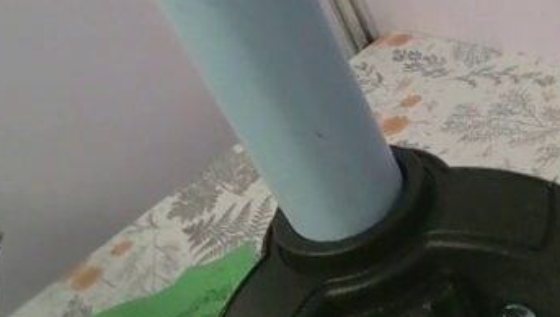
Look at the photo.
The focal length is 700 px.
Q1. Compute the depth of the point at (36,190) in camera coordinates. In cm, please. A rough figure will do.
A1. About 74 cm.

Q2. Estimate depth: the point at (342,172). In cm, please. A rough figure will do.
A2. About 10 cm.

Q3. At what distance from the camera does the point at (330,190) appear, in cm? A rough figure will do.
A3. About 10 cm.

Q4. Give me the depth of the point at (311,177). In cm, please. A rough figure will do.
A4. About 10 cm.

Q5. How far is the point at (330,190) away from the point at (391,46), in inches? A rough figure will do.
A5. About 28 in.

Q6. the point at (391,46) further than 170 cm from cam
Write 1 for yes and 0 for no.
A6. 0

